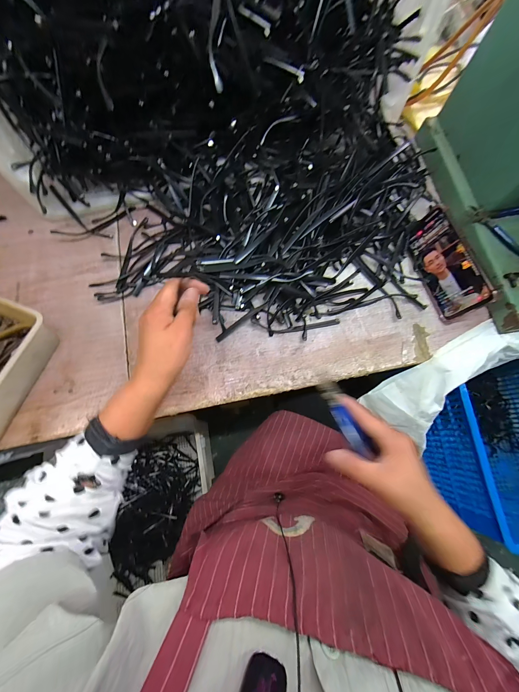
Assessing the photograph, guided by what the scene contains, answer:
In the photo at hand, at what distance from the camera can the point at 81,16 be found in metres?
0.314

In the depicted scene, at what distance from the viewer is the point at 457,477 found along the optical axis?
2.588ft

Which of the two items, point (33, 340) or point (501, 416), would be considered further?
point (501, 416)

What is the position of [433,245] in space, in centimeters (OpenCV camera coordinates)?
(27.2, -15.7, 42.4)

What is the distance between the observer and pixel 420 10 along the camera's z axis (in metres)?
0.364

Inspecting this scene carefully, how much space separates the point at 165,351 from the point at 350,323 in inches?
11.41

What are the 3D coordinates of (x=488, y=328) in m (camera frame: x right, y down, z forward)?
(0.363, -0.029, 0.430)

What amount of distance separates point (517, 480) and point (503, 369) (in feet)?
1.396

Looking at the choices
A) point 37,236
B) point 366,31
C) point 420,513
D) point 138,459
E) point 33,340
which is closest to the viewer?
point 420,513

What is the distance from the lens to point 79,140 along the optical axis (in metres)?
0.373

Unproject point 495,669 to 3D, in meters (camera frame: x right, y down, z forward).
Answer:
(0.156, 0.214, 0.180)

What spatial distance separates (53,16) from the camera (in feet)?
0.992

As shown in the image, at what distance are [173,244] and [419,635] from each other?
1.704 feet

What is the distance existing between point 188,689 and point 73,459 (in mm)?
189

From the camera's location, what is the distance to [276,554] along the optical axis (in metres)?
0.241

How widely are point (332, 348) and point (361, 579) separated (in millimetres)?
268

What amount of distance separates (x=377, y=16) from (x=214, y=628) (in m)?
0.720

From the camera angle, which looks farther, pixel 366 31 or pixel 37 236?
pixel 37 236

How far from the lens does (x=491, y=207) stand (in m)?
0.439

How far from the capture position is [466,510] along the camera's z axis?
0.783 metres

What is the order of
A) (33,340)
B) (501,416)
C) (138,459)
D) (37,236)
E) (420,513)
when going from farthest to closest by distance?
(501,416)
(138,459)
(37,236)
(33,340)
(420,513)

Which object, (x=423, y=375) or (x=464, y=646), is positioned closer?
(x=464, y=646)

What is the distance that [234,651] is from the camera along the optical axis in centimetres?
17.5
